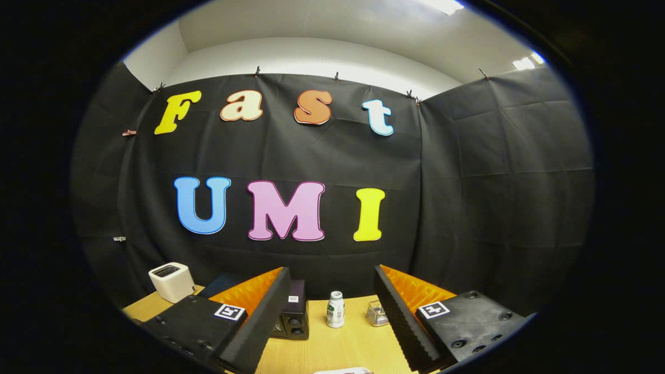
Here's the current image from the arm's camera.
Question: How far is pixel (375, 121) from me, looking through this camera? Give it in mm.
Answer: Roughly 963 mm.

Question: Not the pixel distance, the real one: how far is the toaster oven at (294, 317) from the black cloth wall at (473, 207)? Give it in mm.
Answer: Roughly 922 mm.

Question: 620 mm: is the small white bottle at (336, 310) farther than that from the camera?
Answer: No.

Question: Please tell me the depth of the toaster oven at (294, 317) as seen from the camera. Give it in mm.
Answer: Roughly 351 mm.

